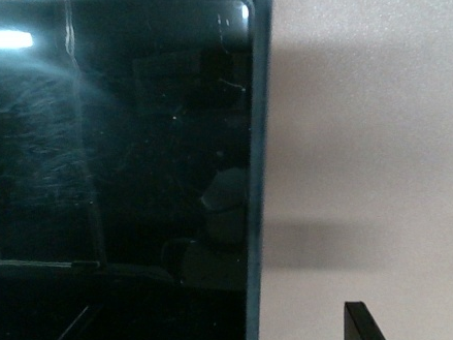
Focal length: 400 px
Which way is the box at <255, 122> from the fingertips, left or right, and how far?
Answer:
Right: 0.4 inches.
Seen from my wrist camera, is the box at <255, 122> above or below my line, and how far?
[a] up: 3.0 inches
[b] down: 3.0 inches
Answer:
a
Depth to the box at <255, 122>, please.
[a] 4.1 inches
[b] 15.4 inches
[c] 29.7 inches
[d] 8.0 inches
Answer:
a
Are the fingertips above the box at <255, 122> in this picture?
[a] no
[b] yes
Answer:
a
